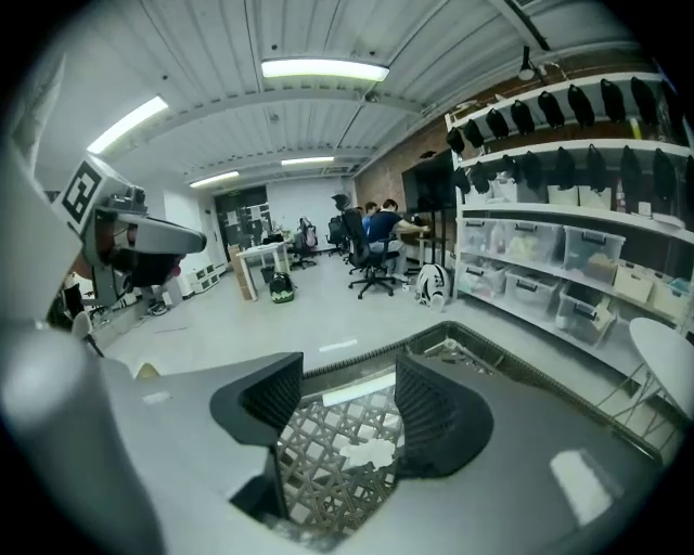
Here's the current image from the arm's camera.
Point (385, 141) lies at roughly 310 centimetres from the camera.
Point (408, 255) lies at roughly 335 centimetres from the camera.
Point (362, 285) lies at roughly 242 centimetres from the camera.
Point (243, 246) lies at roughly 227 centimetres from the camera.
